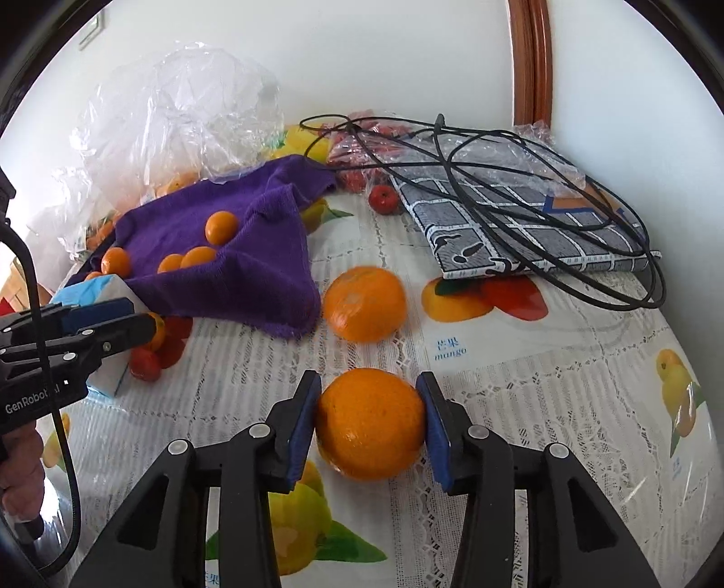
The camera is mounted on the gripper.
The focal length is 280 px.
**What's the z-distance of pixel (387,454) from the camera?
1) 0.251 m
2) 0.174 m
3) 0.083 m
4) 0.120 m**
3

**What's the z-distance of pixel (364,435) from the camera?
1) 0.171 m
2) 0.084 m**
2

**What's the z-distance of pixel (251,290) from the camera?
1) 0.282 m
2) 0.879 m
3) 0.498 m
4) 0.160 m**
4

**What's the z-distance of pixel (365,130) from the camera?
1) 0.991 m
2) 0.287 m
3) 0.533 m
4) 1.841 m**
2

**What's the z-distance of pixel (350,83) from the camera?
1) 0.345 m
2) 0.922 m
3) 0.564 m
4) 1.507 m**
1

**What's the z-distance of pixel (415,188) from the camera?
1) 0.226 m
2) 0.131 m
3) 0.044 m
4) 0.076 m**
1

